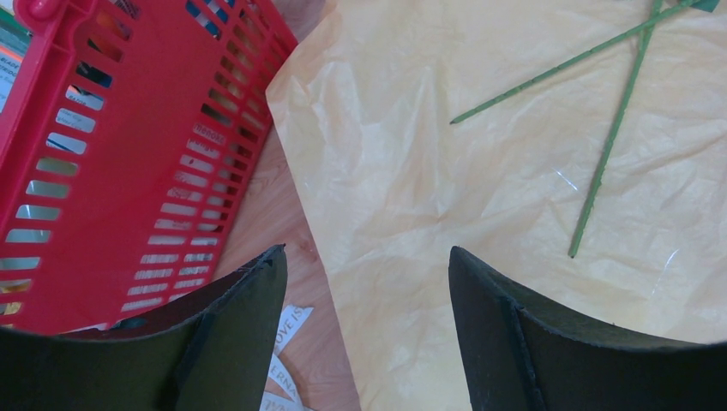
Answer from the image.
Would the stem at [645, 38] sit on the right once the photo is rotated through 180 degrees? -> No
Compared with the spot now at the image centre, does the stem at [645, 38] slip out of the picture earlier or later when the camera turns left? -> Earlier
